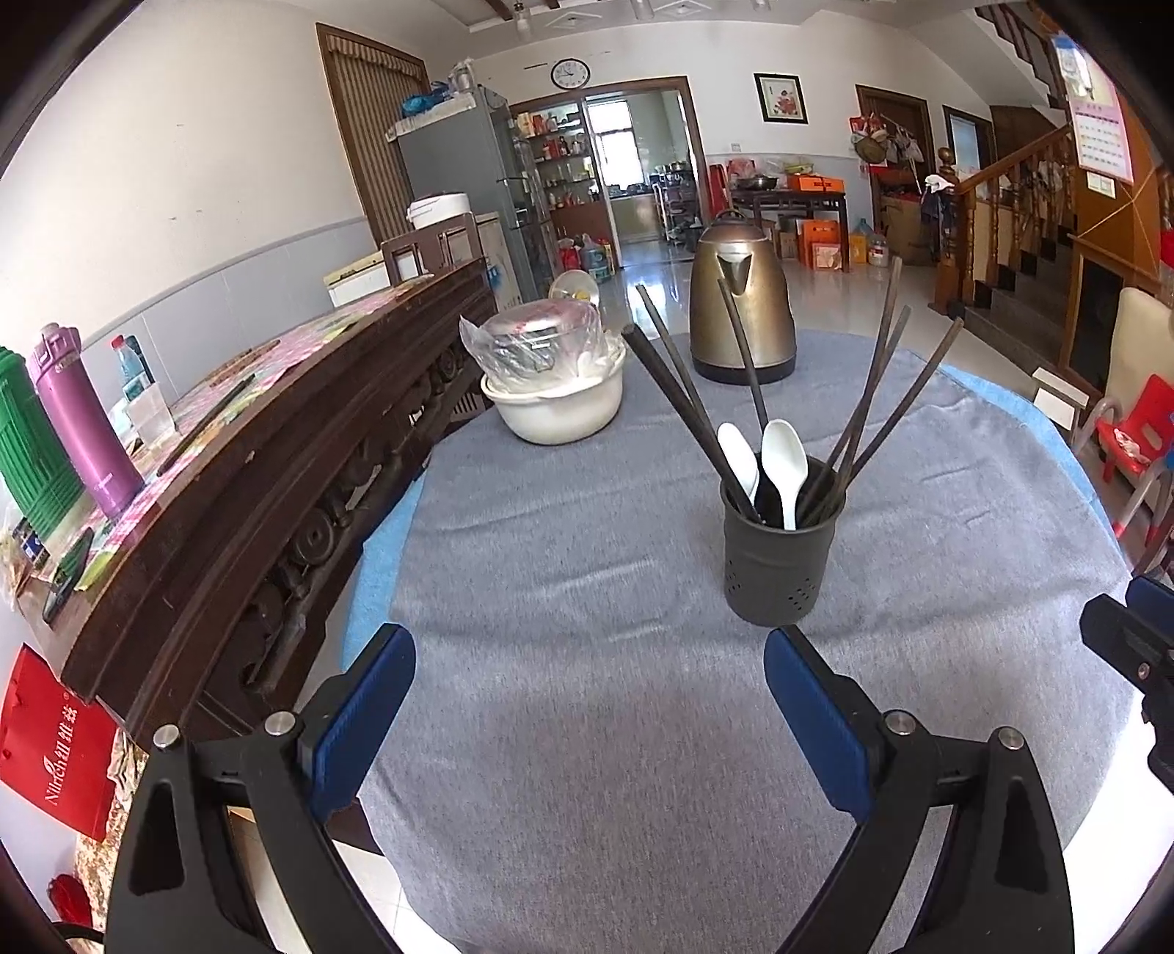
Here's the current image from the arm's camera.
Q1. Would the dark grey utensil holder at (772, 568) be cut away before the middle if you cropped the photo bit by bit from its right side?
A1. yes

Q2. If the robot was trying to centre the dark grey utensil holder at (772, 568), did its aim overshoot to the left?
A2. yes

